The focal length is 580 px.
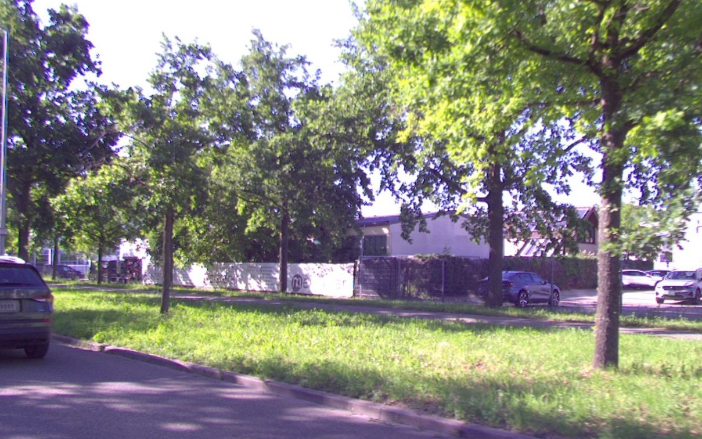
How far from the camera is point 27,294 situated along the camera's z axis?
768cm

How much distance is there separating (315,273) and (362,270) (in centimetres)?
322

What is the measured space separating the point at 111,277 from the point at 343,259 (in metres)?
31.0

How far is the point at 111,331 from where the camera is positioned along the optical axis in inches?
461

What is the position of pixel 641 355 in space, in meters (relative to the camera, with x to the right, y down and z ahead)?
(4.10, 1.85, 7.86)

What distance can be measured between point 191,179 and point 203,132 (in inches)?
64.7

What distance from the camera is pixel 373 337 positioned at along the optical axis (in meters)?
10.8

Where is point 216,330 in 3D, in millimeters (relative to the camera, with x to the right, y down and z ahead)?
(-2747, 2234, 12030)

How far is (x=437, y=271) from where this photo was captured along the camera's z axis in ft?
100

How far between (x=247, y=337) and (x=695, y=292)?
2335cm

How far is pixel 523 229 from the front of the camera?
65.3 feet

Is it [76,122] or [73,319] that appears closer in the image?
[73,319]

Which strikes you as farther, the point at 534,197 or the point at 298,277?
the point at 298,277

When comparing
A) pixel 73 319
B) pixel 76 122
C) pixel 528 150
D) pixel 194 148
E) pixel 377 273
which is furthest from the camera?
pixel 377 273

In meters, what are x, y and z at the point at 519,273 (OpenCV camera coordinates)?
(6.41, 1.99, 21.55)

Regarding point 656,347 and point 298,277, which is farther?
point 298,277

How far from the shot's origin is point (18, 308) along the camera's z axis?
762cm

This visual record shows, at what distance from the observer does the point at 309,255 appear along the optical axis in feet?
128

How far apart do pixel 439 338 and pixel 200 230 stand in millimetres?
35772

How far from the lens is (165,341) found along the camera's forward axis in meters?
10.2

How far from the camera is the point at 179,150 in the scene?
14564 millimetres

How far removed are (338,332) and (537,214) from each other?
1116cm

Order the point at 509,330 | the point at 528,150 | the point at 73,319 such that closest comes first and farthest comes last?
1. the point at 73,319
2. the point at 528,150
3. the point at 509,330
